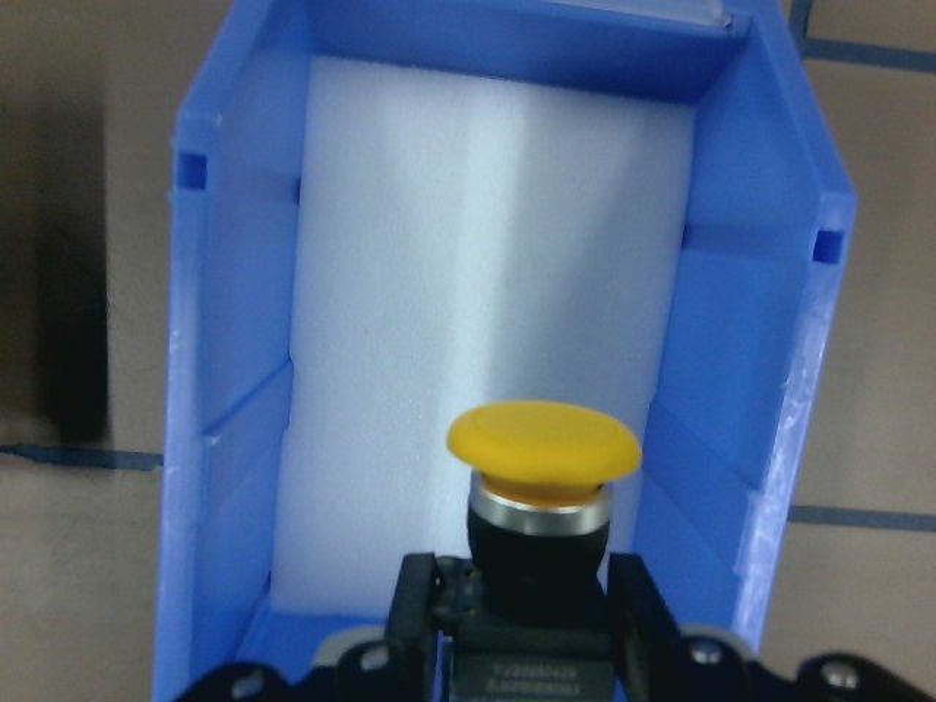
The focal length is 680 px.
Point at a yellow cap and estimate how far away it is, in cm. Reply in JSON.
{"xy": [541, 452], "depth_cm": 14.4}
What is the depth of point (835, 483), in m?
0.370
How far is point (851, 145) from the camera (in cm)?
33.6
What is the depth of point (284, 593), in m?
0.331
